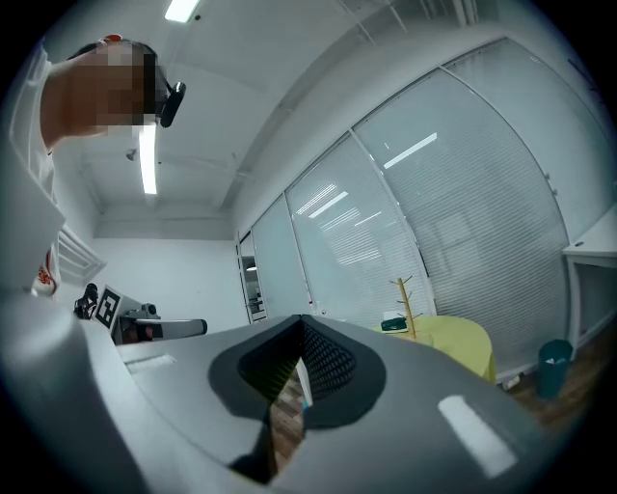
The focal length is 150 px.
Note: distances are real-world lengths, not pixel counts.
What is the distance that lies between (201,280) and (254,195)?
6.572 feet

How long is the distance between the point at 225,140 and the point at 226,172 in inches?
22.37

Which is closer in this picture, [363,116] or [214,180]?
[363,116]

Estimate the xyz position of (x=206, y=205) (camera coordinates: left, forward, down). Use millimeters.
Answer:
(2441, 3097, -905)

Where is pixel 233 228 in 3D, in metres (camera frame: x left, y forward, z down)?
(1.714, 3.206, -0.349)

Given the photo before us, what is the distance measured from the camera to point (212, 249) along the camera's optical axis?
2.879 metres

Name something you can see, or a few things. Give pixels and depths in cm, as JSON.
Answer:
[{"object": "tree", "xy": [405, 301], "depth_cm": 60.5}]

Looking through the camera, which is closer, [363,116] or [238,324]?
[363,116]

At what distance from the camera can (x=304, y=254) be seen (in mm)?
1602

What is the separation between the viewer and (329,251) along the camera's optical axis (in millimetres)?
1372

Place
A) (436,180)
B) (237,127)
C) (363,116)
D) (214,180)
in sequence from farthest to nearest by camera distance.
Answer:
(214,180) > (237,127) > (363,116) > (436,180)

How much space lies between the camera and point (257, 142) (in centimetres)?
218.5

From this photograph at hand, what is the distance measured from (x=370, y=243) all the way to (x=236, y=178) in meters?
2.651

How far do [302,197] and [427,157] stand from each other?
1265mm

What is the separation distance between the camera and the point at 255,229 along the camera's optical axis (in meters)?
2.431

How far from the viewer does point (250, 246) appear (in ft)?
9.919

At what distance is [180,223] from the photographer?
262.9cm

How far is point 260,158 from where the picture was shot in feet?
7.803
